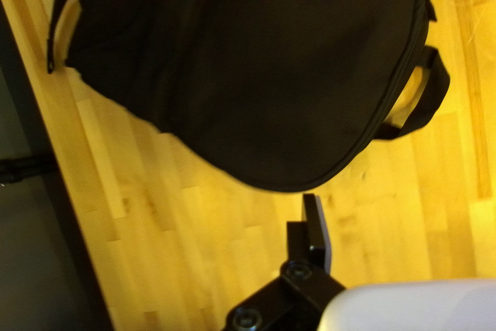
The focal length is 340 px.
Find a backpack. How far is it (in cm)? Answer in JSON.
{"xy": [270, 78], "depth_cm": 34.8}
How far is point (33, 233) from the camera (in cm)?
66.3
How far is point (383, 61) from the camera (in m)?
0.33
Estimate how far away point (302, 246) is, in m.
0.12
